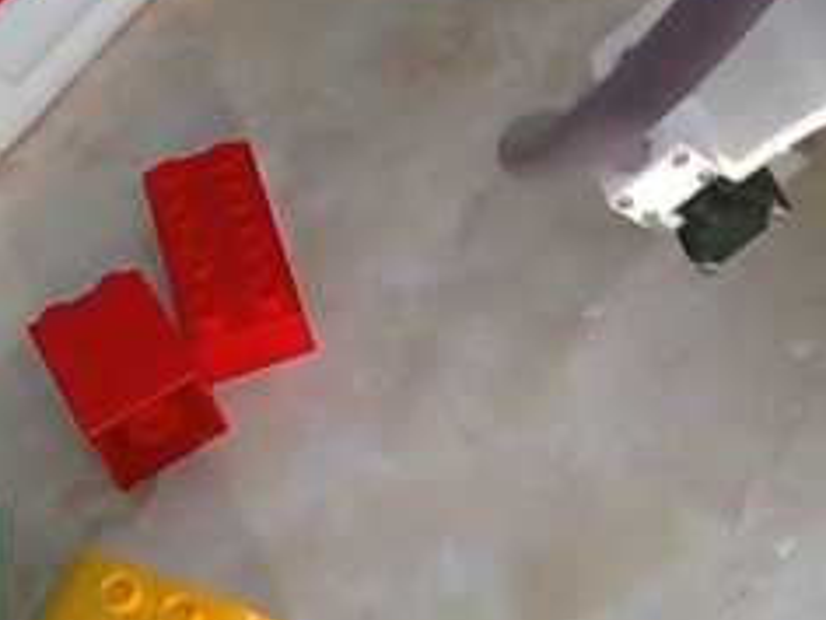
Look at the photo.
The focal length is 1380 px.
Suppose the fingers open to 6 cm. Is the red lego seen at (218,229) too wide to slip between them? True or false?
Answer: False
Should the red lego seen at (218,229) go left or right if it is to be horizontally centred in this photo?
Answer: Right
